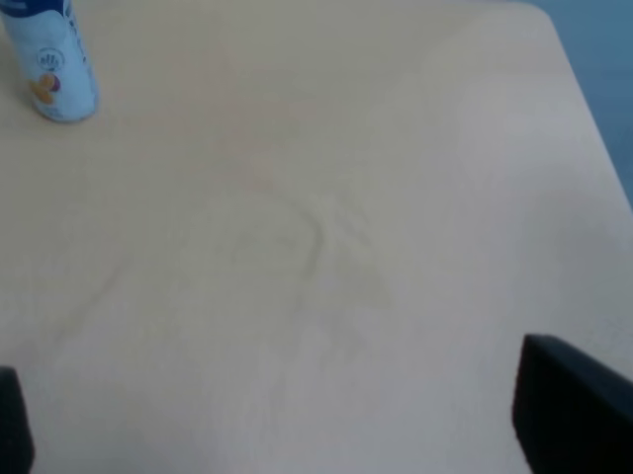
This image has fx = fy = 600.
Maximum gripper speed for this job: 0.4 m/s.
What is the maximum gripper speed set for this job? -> 0.4 m/s.
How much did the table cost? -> The photo can't show that.
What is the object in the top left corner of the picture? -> It is a light blue cylindrical container, such as a can, with a printed design.
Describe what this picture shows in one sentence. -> A pale, slightly marked tabletop is seen from above, with a light blue cylindrical container at the top left and dark, blurry gripper fingers at the bottom corners.
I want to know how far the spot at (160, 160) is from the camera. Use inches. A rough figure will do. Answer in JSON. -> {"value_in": 19}
